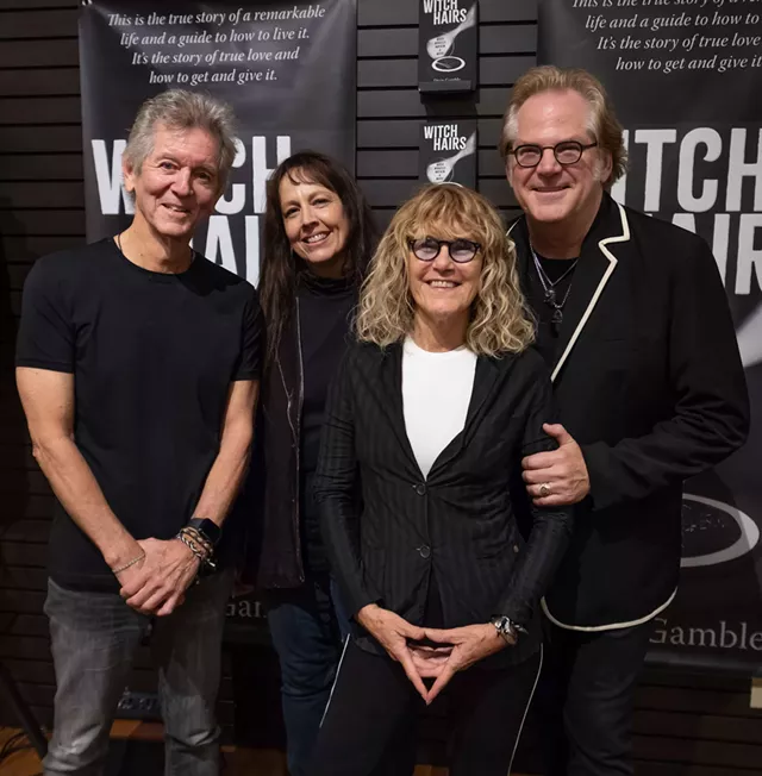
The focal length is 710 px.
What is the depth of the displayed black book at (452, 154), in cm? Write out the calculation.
Opposite edges: (471, 120), (471, 188)
Physical size ≈ 22.6 cm
Size in pixels = 188 − 120 = 68 px
Depth = focal length × physical size / size in pixels = 710 × 22.6 / 68 = 236.0 cm
